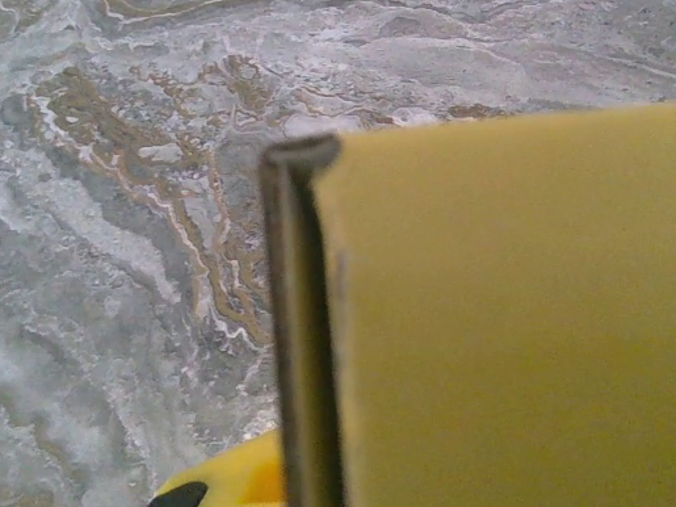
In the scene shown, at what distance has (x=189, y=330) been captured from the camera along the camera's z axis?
0.537 ft

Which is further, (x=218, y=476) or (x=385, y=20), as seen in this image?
(x=385, y=20)

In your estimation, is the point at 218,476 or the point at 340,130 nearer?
the point at 218,476

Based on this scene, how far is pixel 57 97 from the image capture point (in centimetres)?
20.6

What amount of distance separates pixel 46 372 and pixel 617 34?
0.773 ft

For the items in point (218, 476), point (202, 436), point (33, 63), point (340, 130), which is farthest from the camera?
point (33, 63)

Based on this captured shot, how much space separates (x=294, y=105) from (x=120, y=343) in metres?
0.102

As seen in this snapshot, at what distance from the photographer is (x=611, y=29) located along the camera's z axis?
0.193 metres

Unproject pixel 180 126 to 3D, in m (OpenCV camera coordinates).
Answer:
(-0.059, -0.047, 0.195)

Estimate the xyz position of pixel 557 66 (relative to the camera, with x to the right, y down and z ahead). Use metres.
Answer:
(0.084, -0.072, 0.189)

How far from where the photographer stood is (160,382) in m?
0.159

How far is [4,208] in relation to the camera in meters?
0.189

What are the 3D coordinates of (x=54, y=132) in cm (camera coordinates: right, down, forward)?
(-10.7, -4.6, 20.0)

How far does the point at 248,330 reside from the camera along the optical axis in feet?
0.531

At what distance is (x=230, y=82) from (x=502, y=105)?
10.4 cm

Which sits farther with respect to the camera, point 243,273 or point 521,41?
point 521,41

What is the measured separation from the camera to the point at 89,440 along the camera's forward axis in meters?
0.154

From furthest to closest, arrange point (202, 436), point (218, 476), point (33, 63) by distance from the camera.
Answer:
point (33, 63) > point (202, 436) > point (218, 476)

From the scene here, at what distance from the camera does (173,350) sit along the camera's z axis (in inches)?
6.38

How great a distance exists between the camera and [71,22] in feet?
0.730

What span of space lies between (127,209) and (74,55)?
81 mm

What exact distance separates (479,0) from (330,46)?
6.6 centimetres

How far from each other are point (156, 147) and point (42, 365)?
82 millimetres
